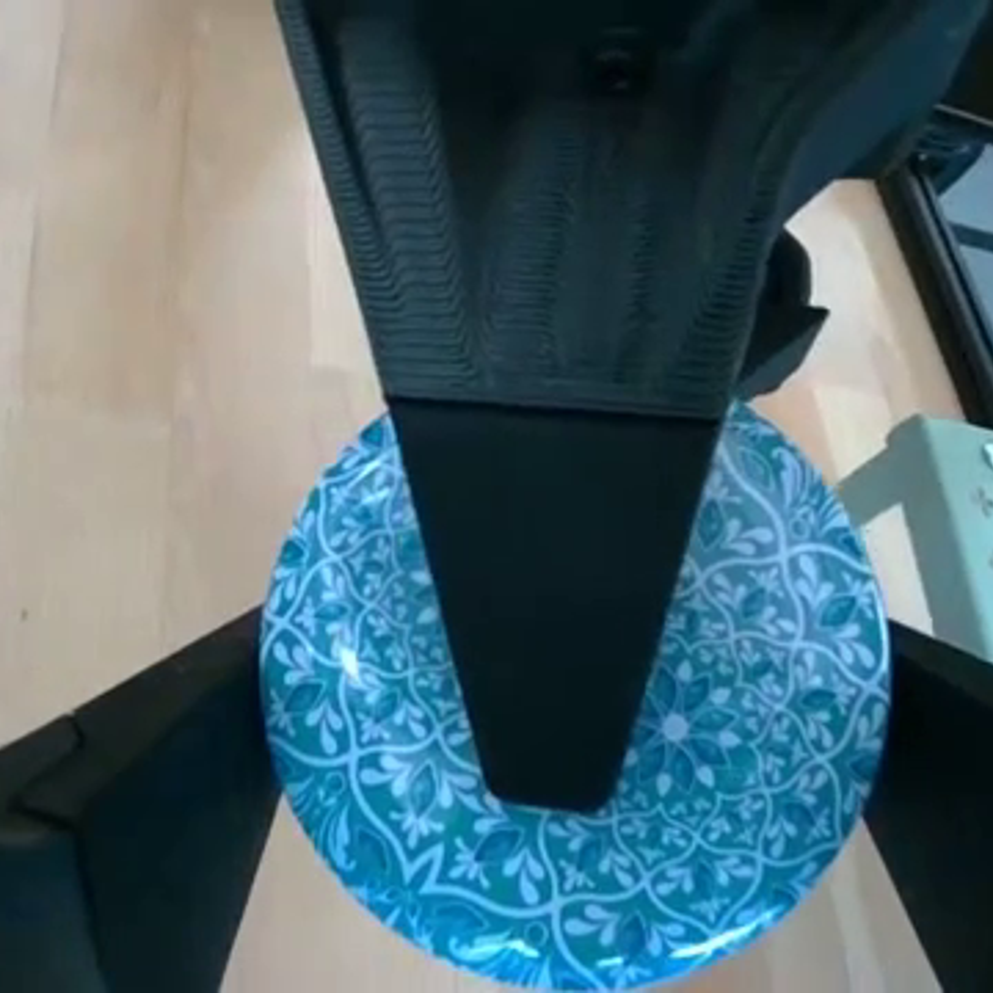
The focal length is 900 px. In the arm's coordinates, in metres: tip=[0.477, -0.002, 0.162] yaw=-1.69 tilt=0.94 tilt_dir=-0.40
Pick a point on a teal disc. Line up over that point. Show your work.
Teal disc: at (781, 597)
Going straight down, the gripper lands at: (307, 847)
Gap right in the image ≈ 0.010 m
Gap up in the image ≈ -0.003 m
Image right, in the arm's axes = (cos(yaw), sin(yaw)) = (cos(-1.69), sin(-1.69)) = (-0.119, -0.993)
Image up, in the arm's axes = (-sin(yaw), cos(yaw)) = (0.993, -0.119)
Move = gap right · image right + gap up · image up = 0.010 · (-0.119, -0.993) + (-0.003) · (0.993, -0.119) = (-0.004, -0.010) m
New position = tip + move = (0.477, -0.002) + (-0.004, -0.010) = (0.473, -0.012) m
Length of the move = √((-0.004)² + (-0.010)²) = 0.011 m
Lined up already (within 0.02 m)? 0.011 < 0.02, so yes
